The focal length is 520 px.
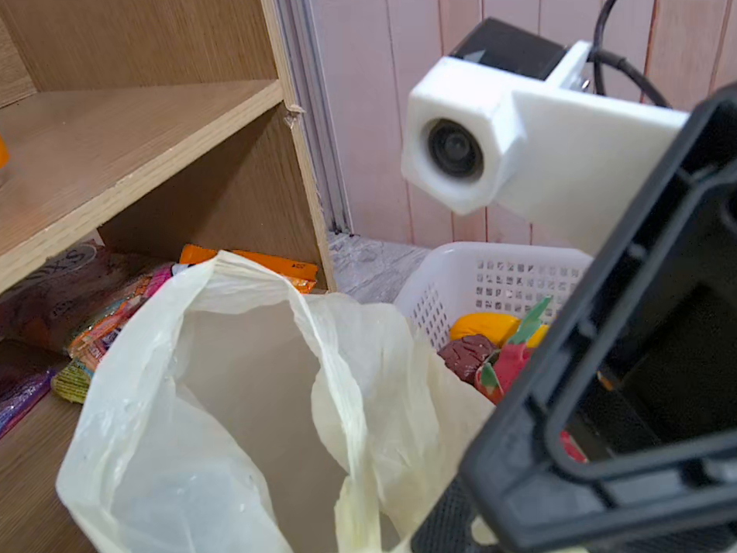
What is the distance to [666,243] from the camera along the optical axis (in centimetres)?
8.9

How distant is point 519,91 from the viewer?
0.146 meters

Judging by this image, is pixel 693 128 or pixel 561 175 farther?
pixel 561 175

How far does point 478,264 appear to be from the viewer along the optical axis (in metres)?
0.565

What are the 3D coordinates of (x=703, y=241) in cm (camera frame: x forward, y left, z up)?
(9.9, -6.2, 0.6)

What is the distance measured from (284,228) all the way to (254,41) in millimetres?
124

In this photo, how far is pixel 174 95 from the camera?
0.352m

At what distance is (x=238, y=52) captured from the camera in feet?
1.124

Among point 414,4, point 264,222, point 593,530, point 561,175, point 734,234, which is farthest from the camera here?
point 414,4

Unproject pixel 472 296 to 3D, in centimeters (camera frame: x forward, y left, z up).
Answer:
(57.7, -11.3, -2.4)

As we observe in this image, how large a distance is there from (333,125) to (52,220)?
668mm

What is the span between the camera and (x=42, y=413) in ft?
1.171

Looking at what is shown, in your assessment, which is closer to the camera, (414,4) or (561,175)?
(561,175)

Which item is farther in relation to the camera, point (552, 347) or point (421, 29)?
point (421, 29)

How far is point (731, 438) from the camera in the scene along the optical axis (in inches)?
2.94

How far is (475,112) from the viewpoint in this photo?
0.145m

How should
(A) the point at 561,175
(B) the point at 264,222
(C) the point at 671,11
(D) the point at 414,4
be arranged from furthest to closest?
(D) the point at 414,4, (C) the point at 671,11, (B) the point at 264,222, (A) the point at 561,175

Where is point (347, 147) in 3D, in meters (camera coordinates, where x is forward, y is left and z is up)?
(0.861, 0.035, 0.188)

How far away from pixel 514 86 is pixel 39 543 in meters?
0.311

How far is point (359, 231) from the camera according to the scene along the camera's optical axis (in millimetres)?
935

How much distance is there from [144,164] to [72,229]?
0.047m

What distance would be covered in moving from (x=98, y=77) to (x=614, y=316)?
1.411 ft

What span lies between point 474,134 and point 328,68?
70.9 centimetres
